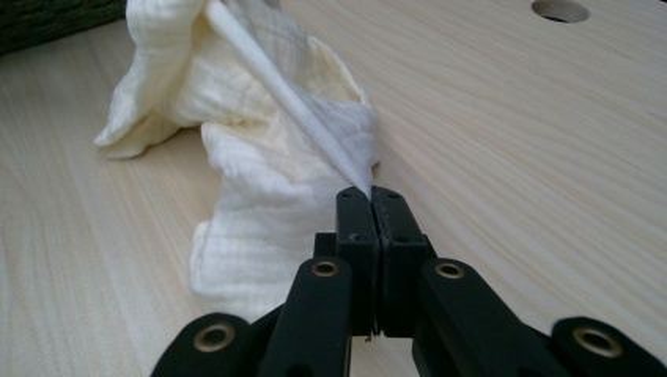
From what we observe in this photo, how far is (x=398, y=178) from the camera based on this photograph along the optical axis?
19.8 centimetres

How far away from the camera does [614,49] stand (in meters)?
0.273

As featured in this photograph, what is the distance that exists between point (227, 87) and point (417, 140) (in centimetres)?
11.7

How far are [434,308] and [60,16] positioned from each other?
0.392 metres

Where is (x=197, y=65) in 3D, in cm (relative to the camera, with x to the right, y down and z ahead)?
(-6.8, -6.2, 17.2)

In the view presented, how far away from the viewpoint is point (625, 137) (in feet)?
0.699

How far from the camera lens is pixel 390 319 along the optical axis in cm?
7.6

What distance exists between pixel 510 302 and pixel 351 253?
0.115 meters

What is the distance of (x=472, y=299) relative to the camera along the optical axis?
61 mm

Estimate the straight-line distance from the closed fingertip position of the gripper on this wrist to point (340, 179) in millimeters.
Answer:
31

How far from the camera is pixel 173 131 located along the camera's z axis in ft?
0.723

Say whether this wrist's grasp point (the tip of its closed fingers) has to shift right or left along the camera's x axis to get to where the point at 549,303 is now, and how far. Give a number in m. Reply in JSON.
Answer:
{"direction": "right", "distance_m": 0.089}

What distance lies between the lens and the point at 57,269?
170 millimetres

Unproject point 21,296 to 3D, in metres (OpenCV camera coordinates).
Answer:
(-0.149, 0.052, 0.162)

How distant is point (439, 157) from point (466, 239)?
56mm

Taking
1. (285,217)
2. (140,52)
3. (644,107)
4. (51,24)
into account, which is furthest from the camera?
(51,24)

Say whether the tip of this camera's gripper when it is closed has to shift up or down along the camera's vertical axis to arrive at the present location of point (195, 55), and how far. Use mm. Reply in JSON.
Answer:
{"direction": "up", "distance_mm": 73}

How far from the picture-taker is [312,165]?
5.84 inches

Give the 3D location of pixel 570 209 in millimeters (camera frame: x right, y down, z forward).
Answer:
(127, 12, 182)

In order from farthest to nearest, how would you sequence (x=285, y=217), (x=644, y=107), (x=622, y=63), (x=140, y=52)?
(x=622, y=63)
(x=644, y=107)
(x=140, y=52)
(x=285, y=217)

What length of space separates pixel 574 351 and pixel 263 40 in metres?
0.167

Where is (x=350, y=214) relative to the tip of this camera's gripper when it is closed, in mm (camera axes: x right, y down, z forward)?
(-4, 0, -23)

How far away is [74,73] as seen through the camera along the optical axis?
0.905 ft

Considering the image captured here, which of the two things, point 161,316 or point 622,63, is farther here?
point 622,63

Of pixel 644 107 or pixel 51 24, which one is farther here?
pixel 51 24

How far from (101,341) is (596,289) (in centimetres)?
22.3

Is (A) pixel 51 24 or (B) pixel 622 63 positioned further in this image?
(A) pixel 51 24
